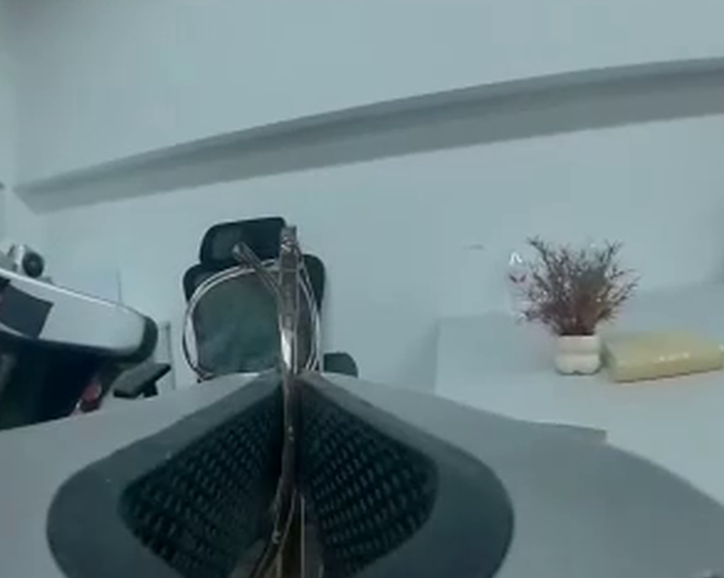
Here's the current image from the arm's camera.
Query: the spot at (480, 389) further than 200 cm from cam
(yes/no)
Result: no
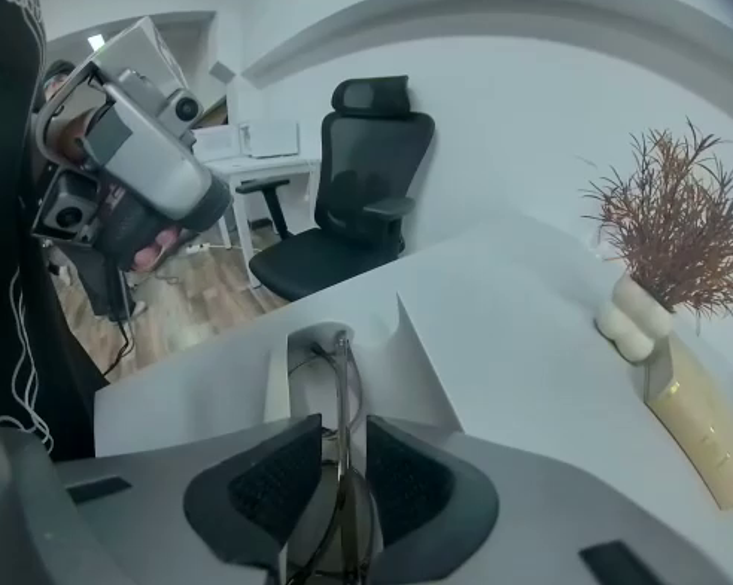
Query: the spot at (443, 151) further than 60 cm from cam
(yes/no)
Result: yes
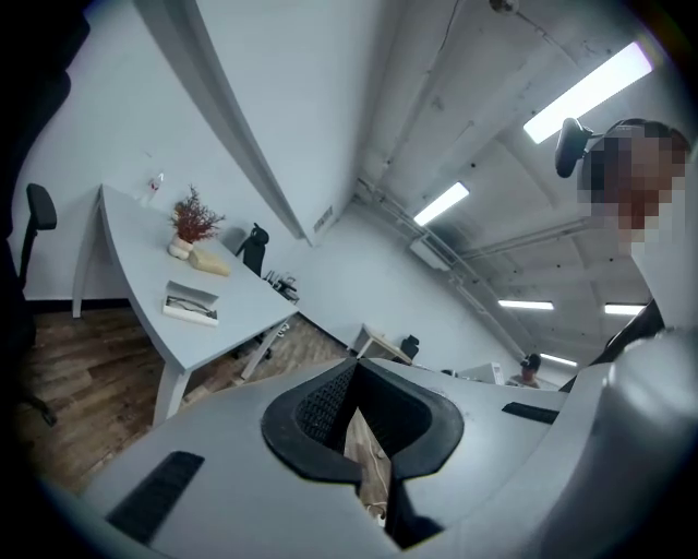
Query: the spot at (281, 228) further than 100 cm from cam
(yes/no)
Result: yes
